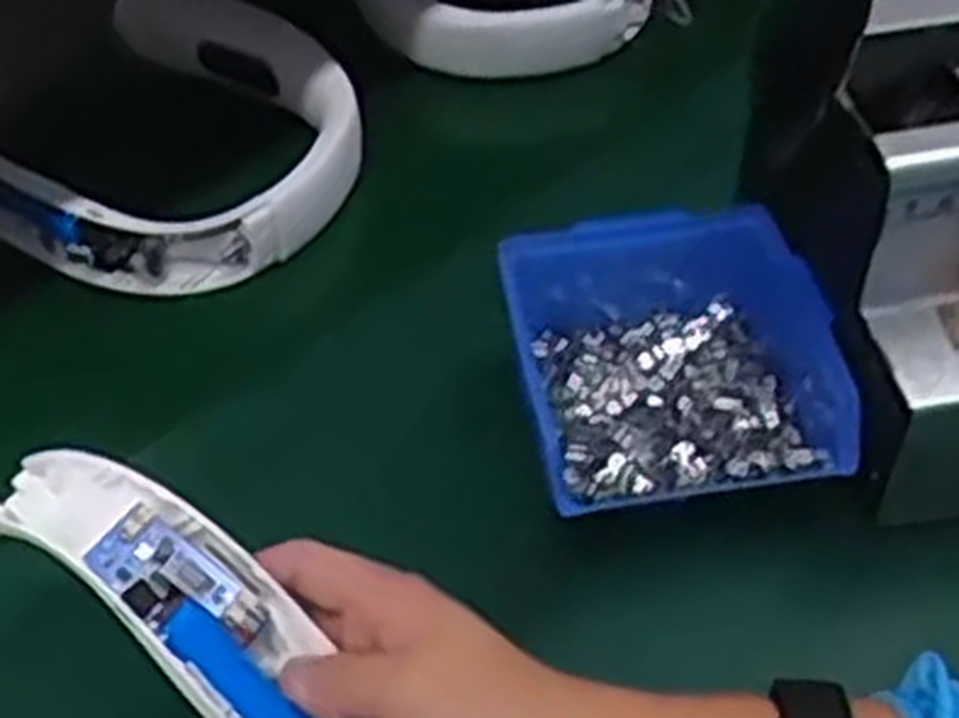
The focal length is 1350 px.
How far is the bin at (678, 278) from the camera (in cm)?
57.9
